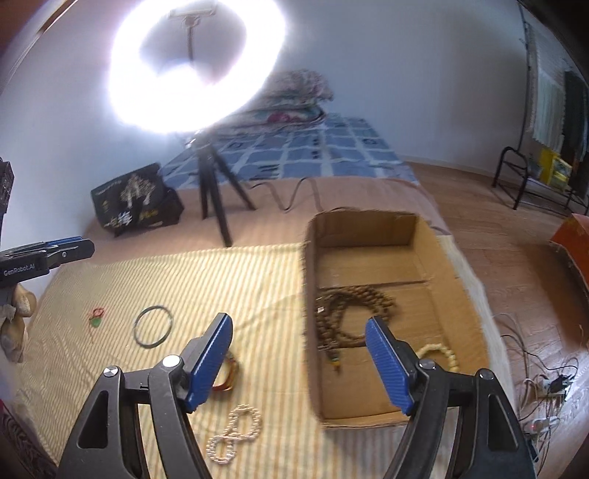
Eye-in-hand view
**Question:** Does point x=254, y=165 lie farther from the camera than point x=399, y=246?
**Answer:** Yes.

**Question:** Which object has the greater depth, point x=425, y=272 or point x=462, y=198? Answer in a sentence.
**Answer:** Point x=462, y=198 is the more distant one.

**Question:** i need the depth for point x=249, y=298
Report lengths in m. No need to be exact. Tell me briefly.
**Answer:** About 0.29 metres.

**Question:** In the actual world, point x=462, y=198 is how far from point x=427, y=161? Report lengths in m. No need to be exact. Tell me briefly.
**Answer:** Looks like 0.52 metres.

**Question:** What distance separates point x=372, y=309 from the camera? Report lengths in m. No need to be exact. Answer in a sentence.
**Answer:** Its depth is about 0.26 metres.

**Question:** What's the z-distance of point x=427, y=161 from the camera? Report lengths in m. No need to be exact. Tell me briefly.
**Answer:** Around 1.43 metres.

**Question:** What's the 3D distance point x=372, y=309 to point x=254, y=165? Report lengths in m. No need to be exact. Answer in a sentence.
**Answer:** The distance is about 0.60 metres.

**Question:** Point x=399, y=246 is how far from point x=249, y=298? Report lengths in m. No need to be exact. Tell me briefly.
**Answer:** About 0.24 metres, straight-line.

